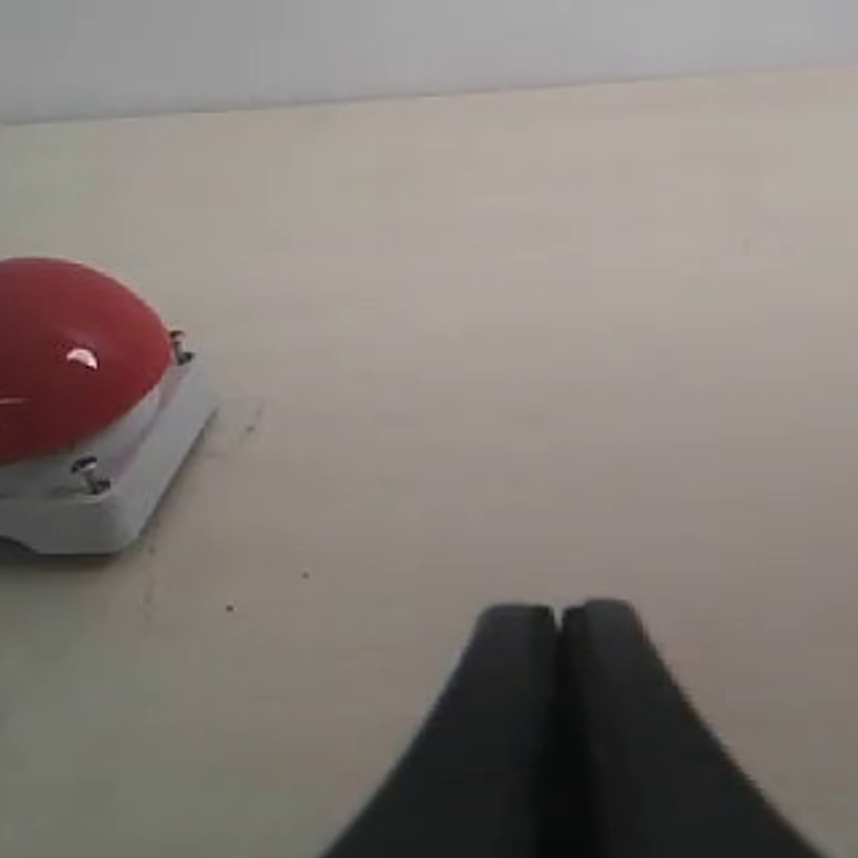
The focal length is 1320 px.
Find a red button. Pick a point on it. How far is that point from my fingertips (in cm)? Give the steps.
Where the fingertips would meet: at (561, 707), depth ≈ 12.0 cm
Red button: at (20, 367), depth ≈ 39.3 cm
Ahead = object depth - fingertip depth = 39.3 - 12.0 = 27.3 cm
Right of the fingertips ≈ -15.6 cm
Down from the fingertips ≈ -2.4 cm
Straight-line distance = √(ahead² + right² + down²) = √(27.3² + (-15.6)² + (-2.4)²) = 31.5 cm
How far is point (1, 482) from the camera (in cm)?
39.8
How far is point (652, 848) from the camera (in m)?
0.08
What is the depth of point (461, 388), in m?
0.47
